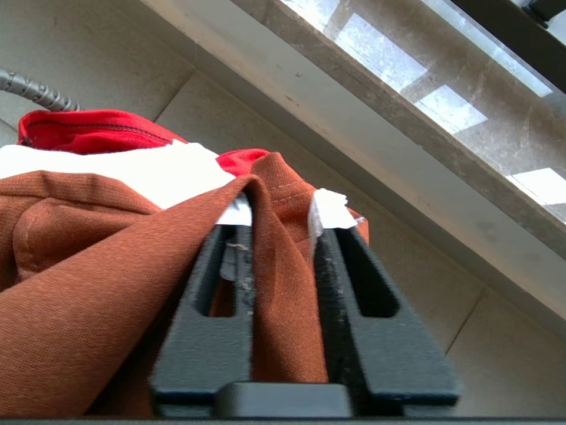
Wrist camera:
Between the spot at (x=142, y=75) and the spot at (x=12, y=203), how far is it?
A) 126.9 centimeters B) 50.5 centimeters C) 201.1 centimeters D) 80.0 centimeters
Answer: B
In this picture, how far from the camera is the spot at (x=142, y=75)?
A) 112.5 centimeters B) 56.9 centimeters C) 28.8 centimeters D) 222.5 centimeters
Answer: B
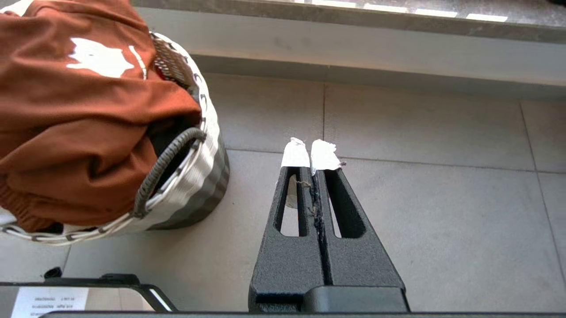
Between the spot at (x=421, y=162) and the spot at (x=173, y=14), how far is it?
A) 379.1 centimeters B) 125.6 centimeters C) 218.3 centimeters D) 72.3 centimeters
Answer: D
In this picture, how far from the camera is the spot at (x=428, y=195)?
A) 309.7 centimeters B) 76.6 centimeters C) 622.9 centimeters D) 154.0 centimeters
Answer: B
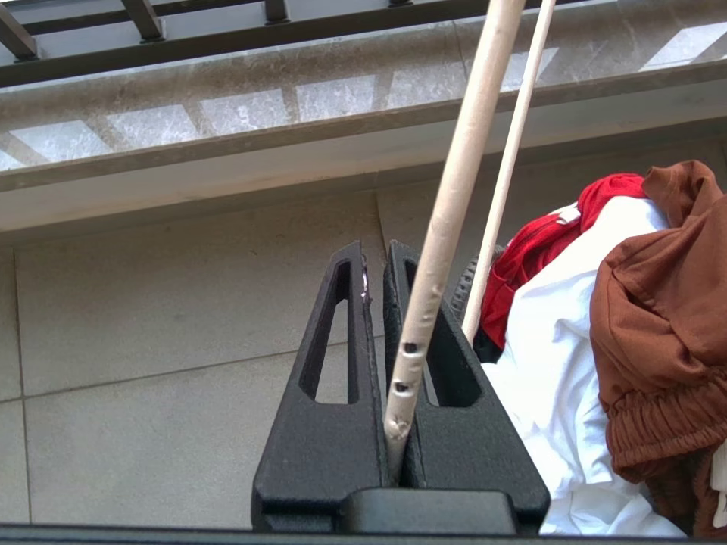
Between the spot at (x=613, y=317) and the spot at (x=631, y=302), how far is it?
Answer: 1.7 centimeters.
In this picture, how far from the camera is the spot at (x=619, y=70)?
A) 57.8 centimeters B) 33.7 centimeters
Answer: A
